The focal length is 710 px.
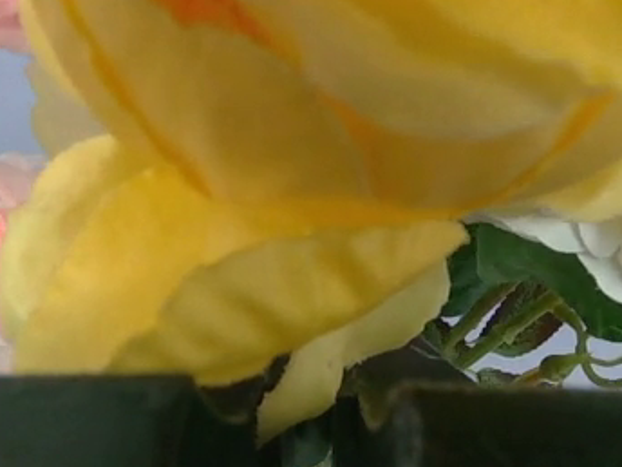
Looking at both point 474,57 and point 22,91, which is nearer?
point 474,57

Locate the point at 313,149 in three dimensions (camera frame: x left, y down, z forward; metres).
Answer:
(0.000, -0.007, 0.062)

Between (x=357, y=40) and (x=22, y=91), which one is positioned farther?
(x=22, y=91)

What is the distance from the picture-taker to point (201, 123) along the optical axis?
0.200ft

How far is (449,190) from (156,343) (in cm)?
3.0

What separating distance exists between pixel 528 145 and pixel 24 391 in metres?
0.05

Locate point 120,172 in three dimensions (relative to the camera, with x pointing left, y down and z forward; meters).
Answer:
(0.018, -0.006, 0.068)

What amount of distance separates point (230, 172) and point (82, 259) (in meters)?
0.02

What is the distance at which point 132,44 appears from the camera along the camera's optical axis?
0.06 meters

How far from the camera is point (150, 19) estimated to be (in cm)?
5.7

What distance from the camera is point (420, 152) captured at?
62 millimetres

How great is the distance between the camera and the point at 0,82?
1.249 ft

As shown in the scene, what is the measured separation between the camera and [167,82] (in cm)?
5.9

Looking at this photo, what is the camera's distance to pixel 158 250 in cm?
6.4

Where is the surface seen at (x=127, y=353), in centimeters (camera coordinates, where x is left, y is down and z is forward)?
(1.6, 1.0, 6.3)

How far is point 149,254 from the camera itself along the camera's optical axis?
6.4 cm

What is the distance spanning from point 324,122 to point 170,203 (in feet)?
0.05

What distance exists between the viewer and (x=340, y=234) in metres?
0.07
